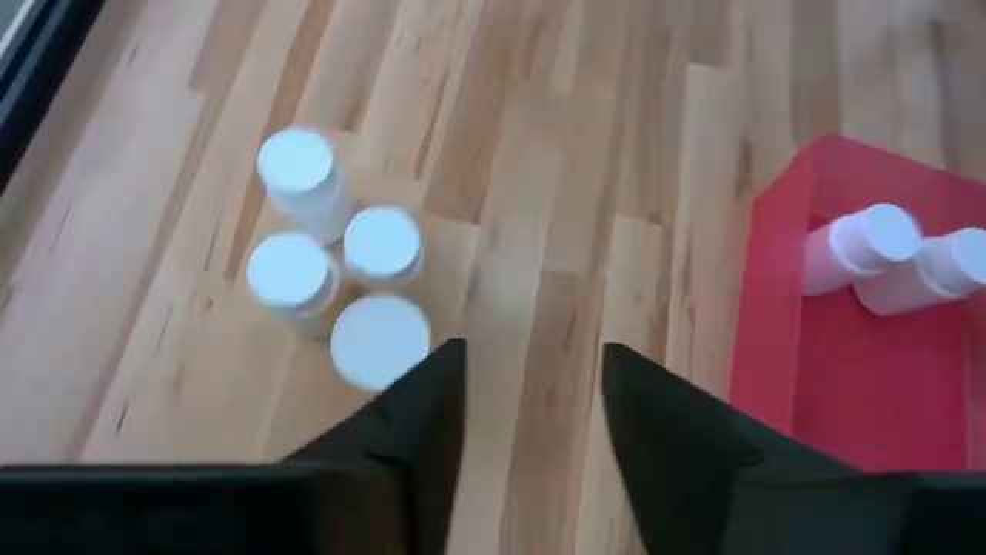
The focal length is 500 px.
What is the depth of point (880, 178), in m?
0.32
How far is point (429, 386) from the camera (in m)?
0.08
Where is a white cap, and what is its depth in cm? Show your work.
Pixel: (381, 333)
Endpoints: (338, 371), (417, 307)
Size in the image = √((417 − 338)² + (371 − 307)²) = 102 px
Physical size ≈ 4.6 cm
Distance from the camera = focal length × physical size / size in the image = 500 × 4.6 / 102 = 22.5 cm
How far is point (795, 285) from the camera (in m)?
0.28
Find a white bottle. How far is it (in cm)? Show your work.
Pixel: (868, 241)
Endpoints: (845, 217), (867, 276)
Size in the image = √((867 − 845)² + (276 − 217)²) = 63 px
Physical size ≈ 3.8 cm
Distance from the camera = focal length × physical size / size in the image = 500 × 3.8 / 63 = 30.2 cm
